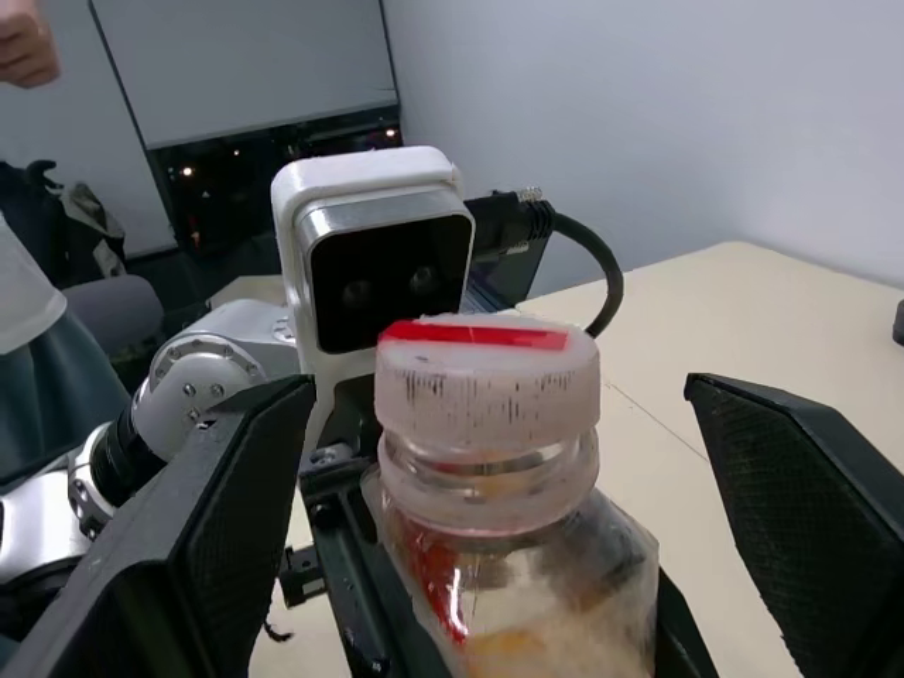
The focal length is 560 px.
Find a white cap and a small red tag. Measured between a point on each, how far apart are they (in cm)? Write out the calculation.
White cap: at (466, 382), depth ≈ 7.9 cm
Small red tag: at (406, 331), depth ≈ 9.9 cm
Gap in the image plane ≈ 1.3 cm
Depth gap = 9.9 − 7.9 = 2.0 cm
Total distance = √(gap in the image plane² + depth gap²) = √(1.3² + 2.0²) = 2.4 cm
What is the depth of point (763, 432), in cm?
8.0
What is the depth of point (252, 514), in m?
0.071
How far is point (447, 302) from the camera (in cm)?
15.0
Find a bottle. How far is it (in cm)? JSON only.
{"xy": [497, 551], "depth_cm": 8.5}
